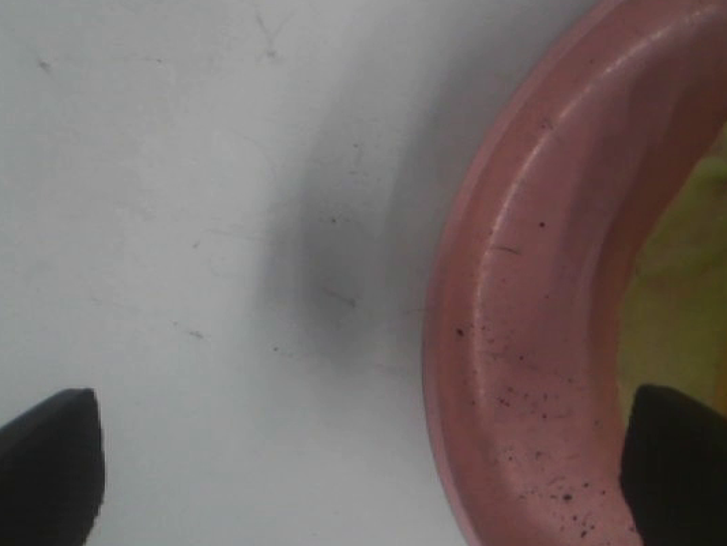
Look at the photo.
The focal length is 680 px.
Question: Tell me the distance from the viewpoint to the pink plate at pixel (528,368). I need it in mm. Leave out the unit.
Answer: 192

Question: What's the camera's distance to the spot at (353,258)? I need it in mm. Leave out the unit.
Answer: 190

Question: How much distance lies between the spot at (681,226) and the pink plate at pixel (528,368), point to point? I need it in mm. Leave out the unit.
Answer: 55

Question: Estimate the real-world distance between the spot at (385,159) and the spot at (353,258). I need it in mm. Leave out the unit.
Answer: 29

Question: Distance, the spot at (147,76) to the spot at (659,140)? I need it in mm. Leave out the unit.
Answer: 136

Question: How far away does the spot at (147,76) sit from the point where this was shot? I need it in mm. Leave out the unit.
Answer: 180

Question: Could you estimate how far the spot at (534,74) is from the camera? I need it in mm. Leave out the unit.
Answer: 174

